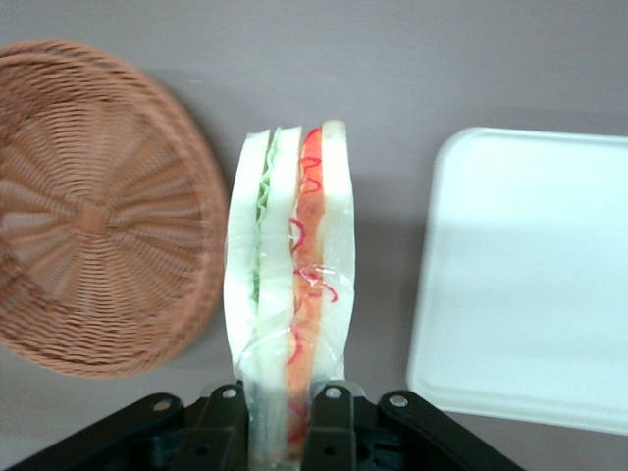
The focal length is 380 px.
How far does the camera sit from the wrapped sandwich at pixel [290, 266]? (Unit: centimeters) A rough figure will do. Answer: Approximately 13 cm
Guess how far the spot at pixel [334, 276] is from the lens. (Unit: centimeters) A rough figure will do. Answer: Approximately 13 cm
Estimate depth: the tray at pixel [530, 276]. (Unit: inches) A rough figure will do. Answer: Approximately 13 in
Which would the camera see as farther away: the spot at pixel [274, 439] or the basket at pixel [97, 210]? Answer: The basket at pixel [97, 210]
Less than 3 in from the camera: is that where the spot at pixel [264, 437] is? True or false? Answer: False
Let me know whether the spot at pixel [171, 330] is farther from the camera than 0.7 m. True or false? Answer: False
